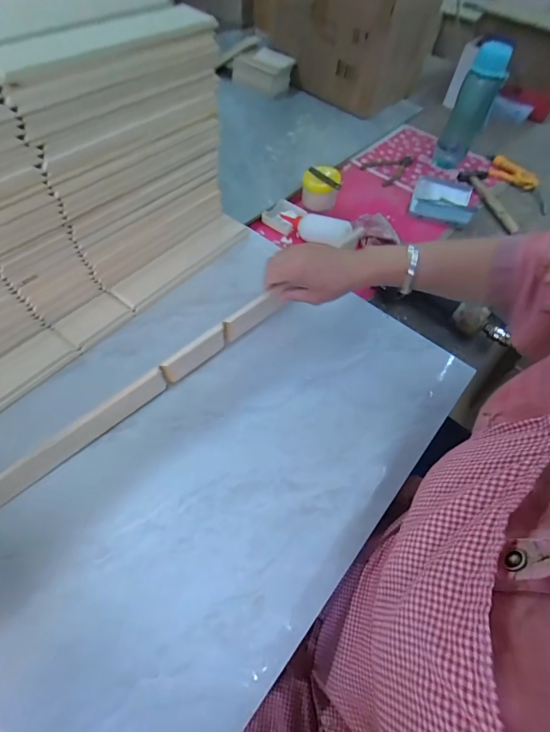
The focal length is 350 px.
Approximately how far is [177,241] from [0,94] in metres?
0.307

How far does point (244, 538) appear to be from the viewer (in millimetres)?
414

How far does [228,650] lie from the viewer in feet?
1.162

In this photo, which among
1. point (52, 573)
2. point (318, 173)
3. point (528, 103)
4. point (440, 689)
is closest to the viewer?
point (440, 689)

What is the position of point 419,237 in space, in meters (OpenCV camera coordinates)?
(0.321, -0.285, 0.780)

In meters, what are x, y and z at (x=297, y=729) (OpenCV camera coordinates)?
(0.026, 0.407, 0.393)

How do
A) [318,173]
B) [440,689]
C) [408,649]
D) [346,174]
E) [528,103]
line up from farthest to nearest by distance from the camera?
[528,103], [346,174], [318,173], [408,649], [440,689]

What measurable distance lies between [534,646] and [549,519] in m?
0.068

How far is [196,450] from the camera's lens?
456mm

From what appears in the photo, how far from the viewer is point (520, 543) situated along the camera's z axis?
198mm

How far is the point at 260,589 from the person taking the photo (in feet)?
1.271

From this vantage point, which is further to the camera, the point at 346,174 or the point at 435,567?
the point at 346,174

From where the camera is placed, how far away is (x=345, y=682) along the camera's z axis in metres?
0.365

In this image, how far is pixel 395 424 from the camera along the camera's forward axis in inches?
19.78

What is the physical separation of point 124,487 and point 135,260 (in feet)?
1.194

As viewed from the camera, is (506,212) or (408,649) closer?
(408,649)

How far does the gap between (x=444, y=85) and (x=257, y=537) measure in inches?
68.17

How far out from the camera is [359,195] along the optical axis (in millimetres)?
825

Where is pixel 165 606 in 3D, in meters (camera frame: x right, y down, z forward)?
(-0.116, 0.256, 0.372)

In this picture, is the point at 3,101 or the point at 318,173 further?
the point at 318,173

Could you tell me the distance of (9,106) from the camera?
1.119 feet

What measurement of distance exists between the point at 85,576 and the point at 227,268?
0.494 meters

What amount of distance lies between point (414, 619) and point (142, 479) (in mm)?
332
